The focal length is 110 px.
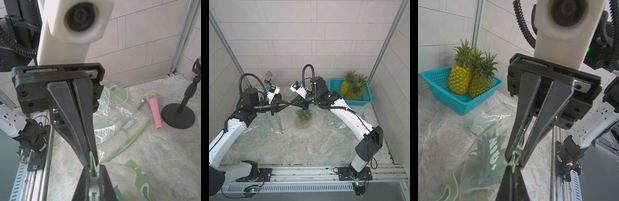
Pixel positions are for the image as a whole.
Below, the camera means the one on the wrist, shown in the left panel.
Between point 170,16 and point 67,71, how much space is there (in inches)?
25.14

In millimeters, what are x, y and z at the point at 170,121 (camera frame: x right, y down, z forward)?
(282, 82, 470)

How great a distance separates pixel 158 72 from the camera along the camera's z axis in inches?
29.29

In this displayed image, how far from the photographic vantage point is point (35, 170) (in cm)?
42.4

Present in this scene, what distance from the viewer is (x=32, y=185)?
39.6 centimetres

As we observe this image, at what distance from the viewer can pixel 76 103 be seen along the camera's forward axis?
0.111 metres

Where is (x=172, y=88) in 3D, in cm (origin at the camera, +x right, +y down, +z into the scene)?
(36.9, -5.6, 60.8)

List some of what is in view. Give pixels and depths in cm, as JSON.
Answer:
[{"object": "stand", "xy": [178, 116], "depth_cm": 47.8}, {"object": "pink microphone", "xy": [153, 107], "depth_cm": 50.3}]

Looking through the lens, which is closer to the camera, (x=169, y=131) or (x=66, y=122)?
(x=66, y=122)

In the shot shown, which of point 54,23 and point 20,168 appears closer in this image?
point 54,23

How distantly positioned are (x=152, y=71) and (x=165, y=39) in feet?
0.563

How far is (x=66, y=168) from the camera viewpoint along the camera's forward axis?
1.382ft

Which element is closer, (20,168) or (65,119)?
(65,119)

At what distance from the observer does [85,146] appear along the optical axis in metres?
0.098

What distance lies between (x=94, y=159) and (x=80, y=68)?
93mm

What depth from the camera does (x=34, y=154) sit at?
0.464 meters

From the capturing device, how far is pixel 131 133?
476mm

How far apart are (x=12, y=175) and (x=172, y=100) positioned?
0.774 m
